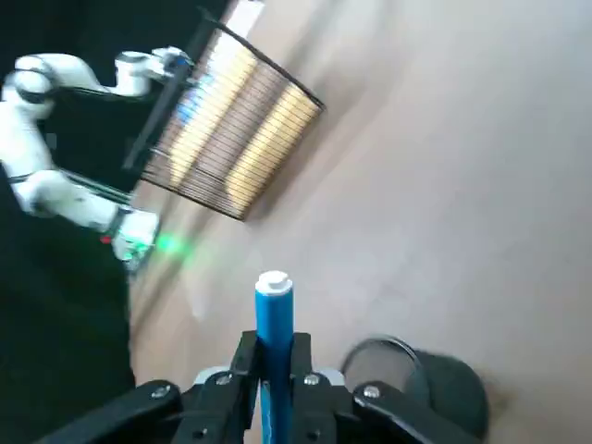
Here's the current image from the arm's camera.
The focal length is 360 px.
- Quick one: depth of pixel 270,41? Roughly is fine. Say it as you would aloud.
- one hundred four centimetres
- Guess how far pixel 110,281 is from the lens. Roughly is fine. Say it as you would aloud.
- one hundred nineteen centimetres
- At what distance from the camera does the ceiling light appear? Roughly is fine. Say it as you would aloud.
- not in view
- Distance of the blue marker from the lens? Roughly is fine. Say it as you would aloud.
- fourteen centimetres
